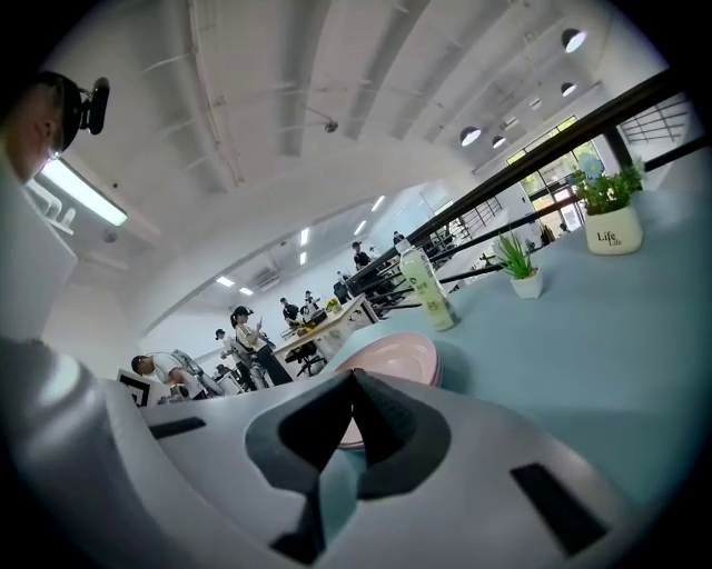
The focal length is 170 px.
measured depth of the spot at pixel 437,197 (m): 4.768
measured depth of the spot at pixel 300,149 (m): 2.454
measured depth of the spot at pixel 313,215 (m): 2.606
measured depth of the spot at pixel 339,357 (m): 0.582
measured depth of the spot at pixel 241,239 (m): 2.194
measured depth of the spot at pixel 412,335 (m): 0.320
